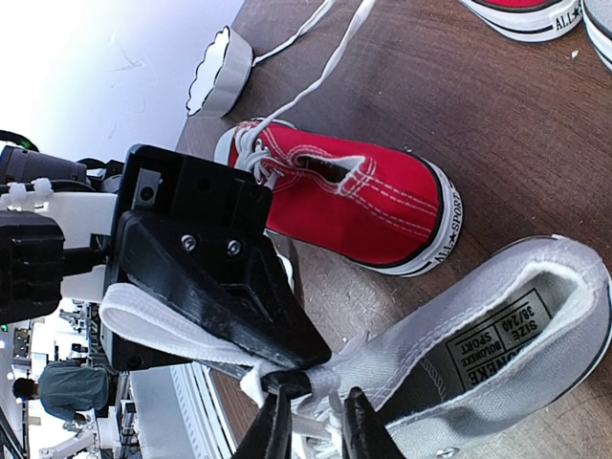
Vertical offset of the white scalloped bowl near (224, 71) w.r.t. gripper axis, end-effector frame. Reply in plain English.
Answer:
I'd say 11.9 centimetres up.
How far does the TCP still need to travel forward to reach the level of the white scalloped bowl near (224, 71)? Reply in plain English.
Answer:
Looks like 34.3 centimetres.
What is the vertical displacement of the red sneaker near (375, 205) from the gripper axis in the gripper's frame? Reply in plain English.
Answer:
About 4.7 centimetres up.
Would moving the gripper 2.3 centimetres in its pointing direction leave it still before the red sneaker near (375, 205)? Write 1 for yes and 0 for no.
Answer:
1
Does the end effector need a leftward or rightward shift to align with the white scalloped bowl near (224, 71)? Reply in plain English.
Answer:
left
